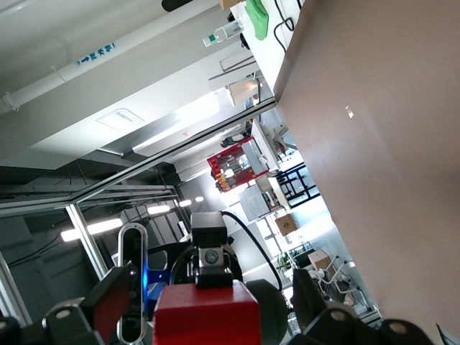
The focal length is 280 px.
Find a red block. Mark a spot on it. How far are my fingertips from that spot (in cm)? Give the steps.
Where the fingertips would meet: pixel (213, 274), depth ≈ 16.4 cm
Red block: pixel (192, 315), depth ≈ 16.0 cm
Ahead = object depth − fingertip depth = 16.0 − 16.4 = -0.4 cm
Right of the fingertips ≈ -1.2 cm
Down from the fingertips ≈ 2.3 cm
Total distance = √(ahead² + right² + down²) = √((-0.4)² + (-1.2)² + 2.3²) = 2.6 cm
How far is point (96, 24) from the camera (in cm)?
247.1
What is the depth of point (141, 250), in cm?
32.1
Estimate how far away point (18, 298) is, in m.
0.911
